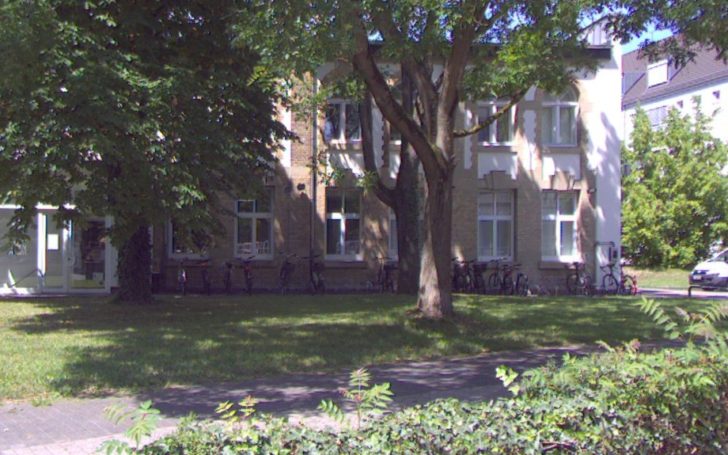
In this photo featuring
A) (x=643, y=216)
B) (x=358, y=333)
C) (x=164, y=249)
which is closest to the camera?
(x=358, y=333)

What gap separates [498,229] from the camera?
2727 centimetres

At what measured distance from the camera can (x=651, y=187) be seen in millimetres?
43435

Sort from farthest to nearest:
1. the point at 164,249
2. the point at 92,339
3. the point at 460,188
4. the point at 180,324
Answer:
the point at 460,188 → the point at 164,249 → the point at 180,324 → the point at 92,339

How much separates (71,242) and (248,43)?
2029 centimetres

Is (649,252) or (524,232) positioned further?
(649,252)

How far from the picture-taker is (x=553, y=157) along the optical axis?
26.9 meters

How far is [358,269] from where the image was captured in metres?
25.4

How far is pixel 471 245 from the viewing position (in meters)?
26.2

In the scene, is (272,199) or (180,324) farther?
(272,199)

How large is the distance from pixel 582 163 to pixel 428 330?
1744 centimetres

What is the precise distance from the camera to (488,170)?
26328 mm

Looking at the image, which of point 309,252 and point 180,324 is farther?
point 309,252

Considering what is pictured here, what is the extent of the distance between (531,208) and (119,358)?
2031 cm

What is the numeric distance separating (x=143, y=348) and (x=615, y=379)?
5.53 metres

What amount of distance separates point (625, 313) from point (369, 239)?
11.9 m

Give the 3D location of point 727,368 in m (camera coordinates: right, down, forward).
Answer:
(2.26, 0.86, 5.41)

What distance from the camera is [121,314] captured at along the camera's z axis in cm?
1288

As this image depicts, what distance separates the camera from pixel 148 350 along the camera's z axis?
8.69 meters

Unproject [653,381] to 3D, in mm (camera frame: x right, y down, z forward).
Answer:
(1676, 884, 4980)

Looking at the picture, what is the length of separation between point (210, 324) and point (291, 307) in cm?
280

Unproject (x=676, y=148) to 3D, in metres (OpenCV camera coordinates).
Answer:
(14.80, -3.67, 40.97)

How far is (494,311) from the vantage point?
48.7ft
